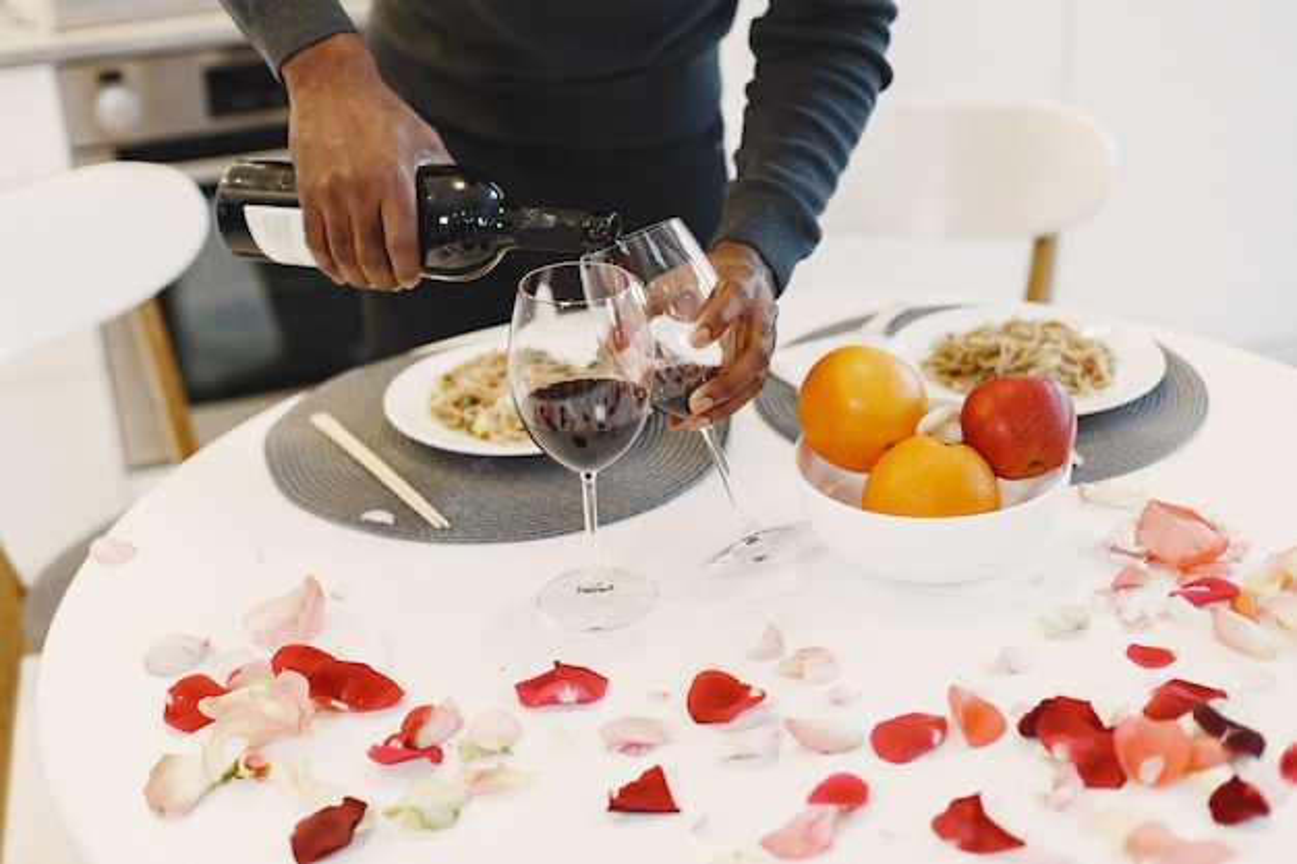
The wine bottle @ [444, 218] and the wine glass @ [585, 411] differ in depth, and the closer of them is the wine glass.
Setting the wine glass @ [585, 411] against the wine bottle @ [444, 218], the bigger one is the wine bottle.
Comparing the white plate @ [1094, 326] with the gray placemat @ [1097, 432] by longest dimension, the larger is the gray placemat.
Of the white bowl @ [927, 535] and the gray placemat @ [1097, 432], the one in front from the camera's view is the white bowl.
